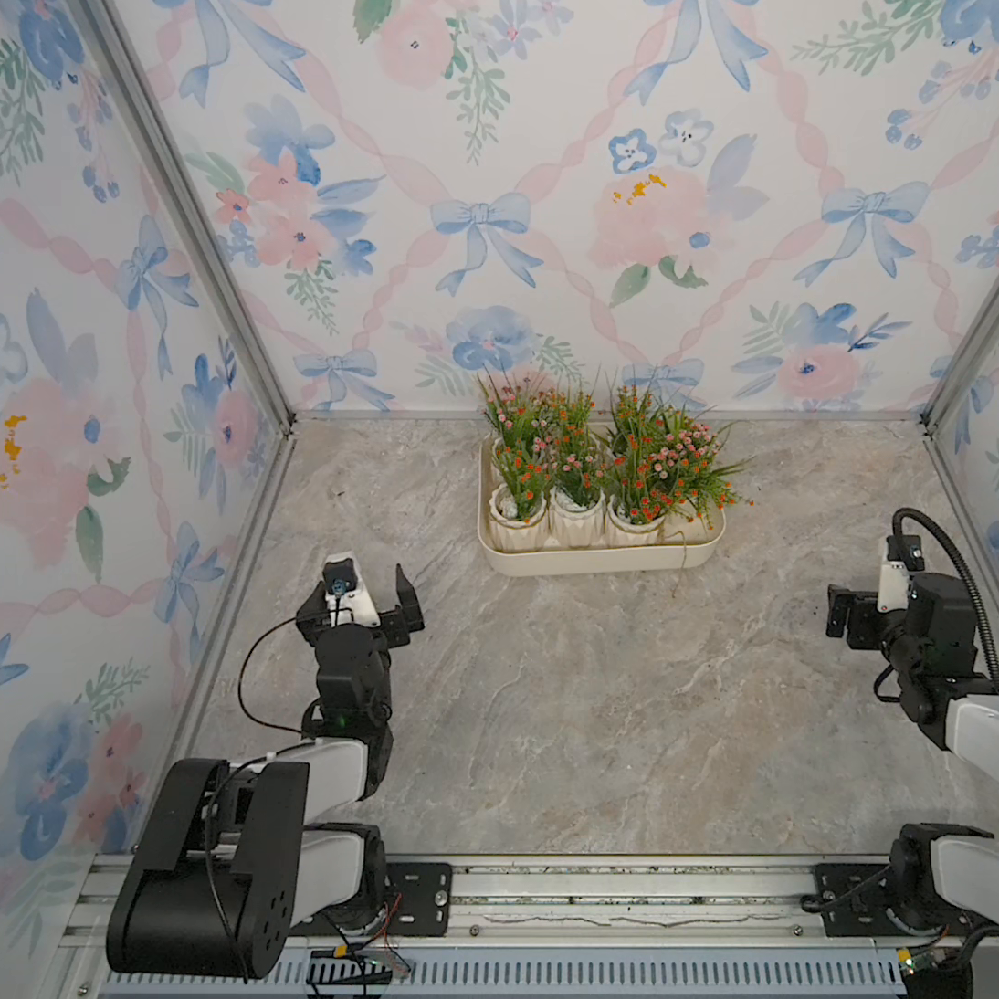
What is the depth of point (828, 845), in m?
0.800
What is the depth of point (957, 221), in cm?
98.0
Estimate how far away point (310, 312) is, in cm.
110.0
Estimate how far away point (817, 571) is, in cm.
103.8
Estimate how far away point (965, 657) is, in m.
0.691
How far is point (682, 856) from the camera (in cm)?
79.3
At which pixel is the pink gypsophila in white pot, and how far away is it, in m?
(517, 414), 1.001 m
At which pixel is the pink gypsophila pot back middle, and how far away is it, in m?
(579, 499), 1.031 m
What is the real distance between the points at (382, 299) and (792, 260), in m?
0.641
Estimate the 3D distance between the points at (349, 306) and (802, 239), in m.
0.708
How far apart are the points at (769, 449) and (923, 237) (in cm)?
39.6
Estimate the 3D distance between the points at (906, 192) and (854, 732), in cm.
74.1
